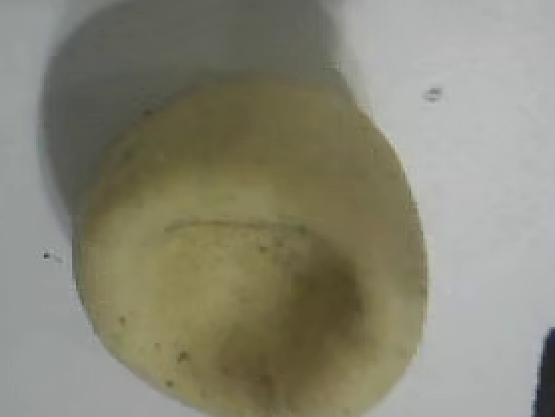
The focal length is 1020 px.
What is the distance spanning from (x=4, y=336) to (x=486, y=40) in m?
0.106

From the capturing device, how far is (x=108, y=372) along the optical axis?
204mm

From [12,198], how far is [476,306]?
0.091 m

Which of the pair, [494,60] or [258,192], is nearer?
[258,192]

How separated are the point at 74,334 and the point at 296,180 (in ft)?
0.227

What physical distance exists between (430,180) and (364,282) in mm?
41

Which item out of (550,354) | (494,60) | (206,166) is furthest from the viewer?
(494,60)

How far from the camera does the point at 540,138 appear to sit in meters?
0.193

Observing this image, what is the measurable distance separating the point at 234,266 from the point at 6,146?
4.8 centimetres

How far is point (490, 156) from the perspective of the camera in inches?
7.60

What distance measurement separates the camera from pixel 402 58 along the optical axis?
0.183 m

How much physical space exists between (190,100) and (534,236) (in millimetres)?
76

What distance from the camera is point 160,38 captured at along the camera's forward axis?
177mm

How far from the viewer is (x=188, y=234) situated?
16.4 cm

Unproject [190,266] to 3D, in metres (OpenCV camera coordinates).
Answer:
(-0.014, 0.010, 0.169)

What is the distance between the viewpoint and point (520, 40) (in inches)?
7.26

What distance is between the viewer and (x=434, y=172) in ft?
0.634

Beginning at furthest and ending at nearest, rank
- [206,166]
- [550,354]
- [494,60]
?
[494,60] > [206,166] > [550,354]

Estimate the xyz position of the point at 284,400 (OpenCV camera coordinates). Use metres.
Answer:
(0.001, 0.031, 0.173)

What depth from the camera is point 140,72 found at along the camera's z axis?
0.179 meters

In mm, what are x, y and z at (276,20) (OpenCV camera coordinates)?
(0, -33, 178)

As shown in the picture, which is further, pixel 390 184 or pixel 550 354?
pixel 390 184

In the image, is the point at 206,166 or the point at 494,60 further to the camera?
the point at 494,60
